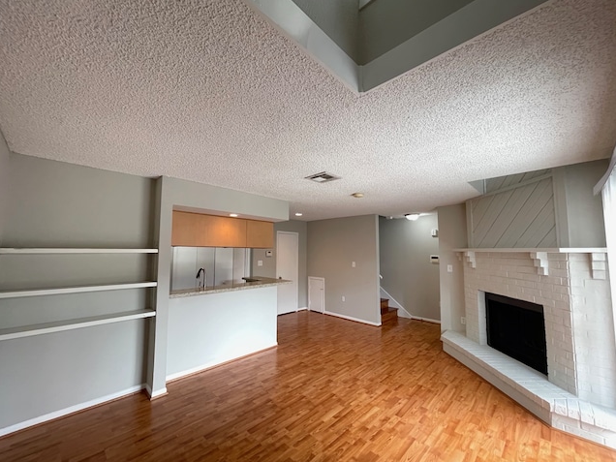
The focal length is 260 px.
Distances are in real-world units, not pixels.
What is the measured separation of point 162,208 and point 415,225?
5.09 metres

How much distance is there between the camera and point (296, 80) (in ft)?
3.98

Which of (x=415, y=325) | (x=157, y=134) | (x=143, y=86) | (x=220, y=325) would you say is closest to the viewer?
(x=143, y=86)

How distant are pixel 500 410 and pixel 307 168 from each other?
3.01 m

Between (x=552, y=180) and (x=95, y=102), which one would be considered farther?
(x=552, y=180)

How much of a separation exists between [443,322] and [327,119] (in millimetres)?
4233

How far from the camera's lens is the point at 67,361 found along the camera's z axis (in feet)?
7.83

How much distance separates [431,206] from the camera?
460 centimetres

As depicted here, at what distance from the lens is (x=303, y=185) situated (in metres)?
3.15

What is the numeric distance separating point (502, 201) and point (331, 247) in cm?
355

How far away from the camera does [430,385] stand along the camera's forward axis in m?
2.97

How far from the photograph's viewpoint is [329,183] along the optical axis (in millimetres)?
3059

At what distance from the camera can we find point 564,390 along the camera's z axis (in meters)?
2.45

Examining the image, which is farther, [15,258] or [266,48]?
[15,258]

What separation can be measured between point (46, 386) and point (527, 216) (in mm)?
5172

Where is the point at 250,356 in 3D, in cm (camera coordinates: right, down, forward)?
(-84, 182, 375)

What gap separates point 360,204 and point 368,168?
195 centimetres

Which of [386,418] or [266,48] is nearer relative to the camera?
[266,48]

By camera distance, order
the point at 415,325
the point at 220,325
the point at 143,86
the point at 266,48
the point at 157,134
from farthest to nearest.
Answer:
1. the point at 415,325
2. the point at 220,325
3. the point at 157,134
4. the point at 143,86
5. the point at 266,48

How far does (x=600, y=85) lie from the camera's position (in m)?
1.26

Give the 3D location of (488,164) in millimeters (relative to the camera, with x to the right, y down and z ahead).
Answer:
(1663, -618, 2384)

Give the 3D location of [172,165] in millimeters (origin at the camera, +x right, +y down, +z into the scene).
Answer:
(-1290, -630, 2464)

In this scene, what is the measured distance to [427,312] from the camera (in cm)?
567
